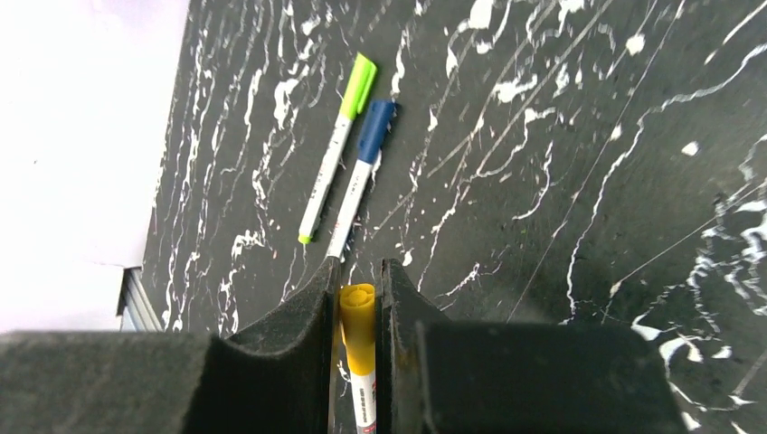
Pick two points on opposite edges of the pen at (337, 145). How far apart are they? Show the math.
True size ≈ 13.8 cm
Endpoints: (304, 243), (367, 59)
Size in pixels = sqrt((367 - 304)^2 + (243 - 59)^2) = 194 px
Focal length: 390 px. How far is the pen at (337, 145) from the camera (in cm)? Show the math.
Depth = focal length * true size / size in pixels = 390 * 13.8 / 194 = 27.7 cm
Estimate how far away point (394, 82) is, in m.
0.248
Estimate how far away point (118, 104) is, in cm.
50.1
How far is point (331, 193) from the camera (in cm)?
28.8
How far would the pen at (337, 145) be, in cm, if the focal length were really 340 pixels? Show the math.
Depth = focal length * true size / size in pixels = 340 * 13.8 / 194 = 24.2 cm
